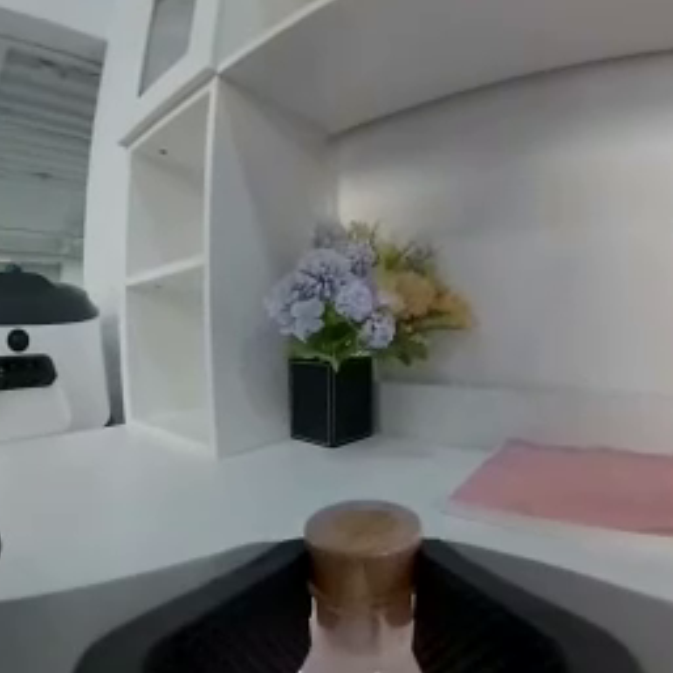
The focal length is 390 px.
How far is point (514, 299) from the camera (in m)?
0.501
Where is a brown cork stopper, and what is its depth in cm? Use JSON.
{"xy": [362, 548], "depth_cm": 9.4}
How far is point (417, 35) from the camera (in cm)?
39.0
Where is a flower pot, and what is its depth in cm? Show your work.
Pixel: (333, 404)
Edges: (291, 401), (373, 401)
Span in pixels = 373 - 291 = 82 px
Real span: about 11.5 cm
Depth = focal length * real span / span in pixels = 390 * 11.5 / 82 = 54.7 cm
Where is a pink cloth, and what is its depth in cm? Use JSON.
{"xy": [658, 501], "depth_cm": 27.7}
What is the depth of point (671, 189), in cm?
38.4
